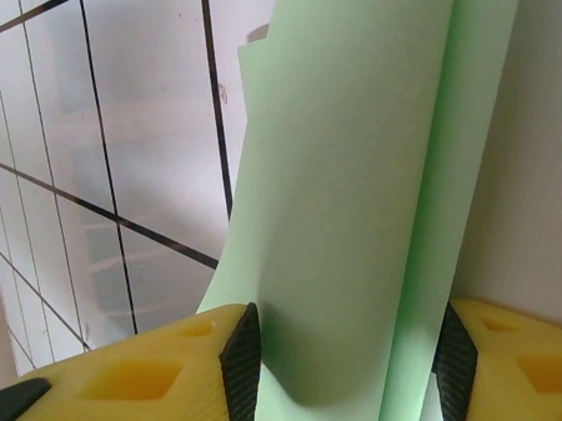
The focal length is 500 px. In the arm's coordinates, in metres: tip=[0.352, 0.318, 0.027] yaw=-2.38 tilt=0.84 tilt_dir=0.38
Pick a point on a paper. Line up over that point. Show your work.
Paper: at (341, 80)
Spot straight below the gripper: (347, 327)
Error right in the picture ≈ 0.002 m
Error up in the picture ≈ 0.047 m
Picture right, in the arm's axes = (cos(yaw), sin(yaw)) = (cos(-2.38), sin(-2.38)) = (-0.724, -0.690)
Picture up, in the arm's axes = (-sin(yaw), cos(yaw)) = (0.690, -0.724)
Move = error right * picture right + error up * picture up = 0.002 * (-0.724, -0.690) + 0.047 * (0.690, -0.724) = (0.031, -0.035) m
New position = tip + move = (0.352, 0.318) + (0.031, -0.035) = (0.383, 0.283) m
Distance to move = sqrt(0.031^2 + (-0.035)^2) = 0.047 m
Lined up to begin with (within 0.02 m)? 0.047 >= 0.02, so no
